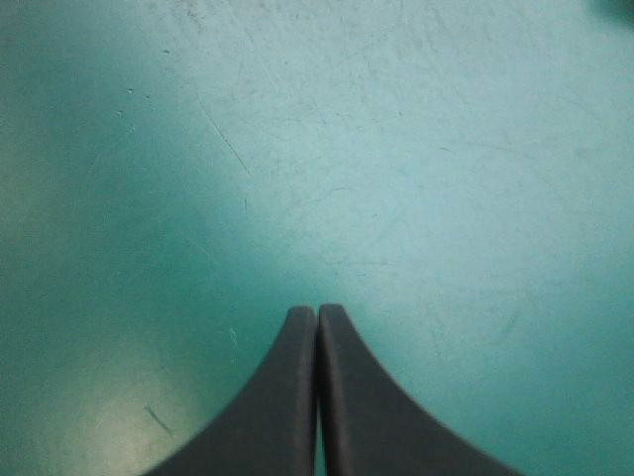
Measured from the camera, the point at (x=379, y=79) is 278 millimetres away.
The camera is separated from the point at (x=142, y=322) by 257 millimetres.
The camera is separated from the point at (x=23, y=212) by 267 millimetres.
